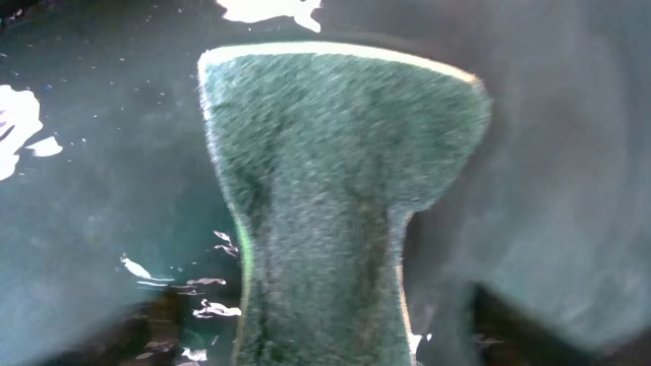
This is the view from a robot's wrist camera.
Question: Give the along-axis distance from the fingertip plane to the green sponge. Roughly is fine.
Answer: Roughly 6 mm.

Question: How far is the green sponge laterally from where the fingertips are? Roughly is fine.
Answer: Right: 6 mm.

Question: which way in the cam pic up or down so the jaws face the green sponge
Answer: Up.

